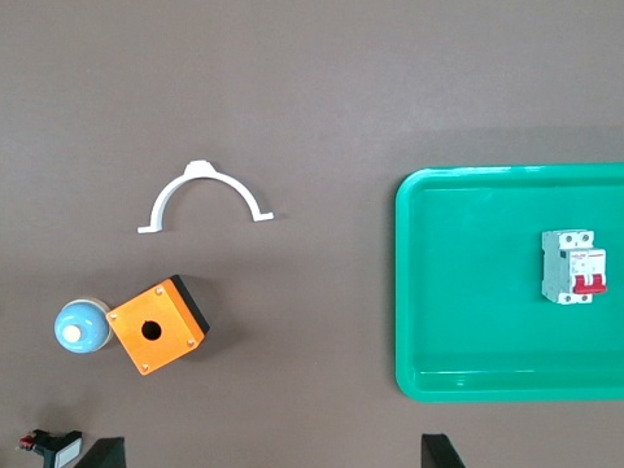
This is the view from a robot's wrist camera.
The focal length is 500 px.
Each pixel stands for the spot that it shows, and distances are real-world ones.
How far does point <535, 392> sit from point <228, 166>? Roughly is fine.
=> 43 centimeters
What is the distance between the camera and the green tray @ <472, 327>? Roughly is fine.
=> 58 centimeters
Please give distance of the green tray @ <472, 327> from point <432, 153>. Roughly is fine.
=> 21 centimeters
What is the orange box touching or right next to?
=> a blue round object
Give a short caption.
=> Electrical parts and a tray on a grey surface
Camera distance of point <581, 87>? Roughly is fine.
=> 55 centimeters
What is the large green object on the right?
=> tray
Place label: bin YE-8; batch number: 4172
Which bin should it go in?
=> It should go in bin YE-8.
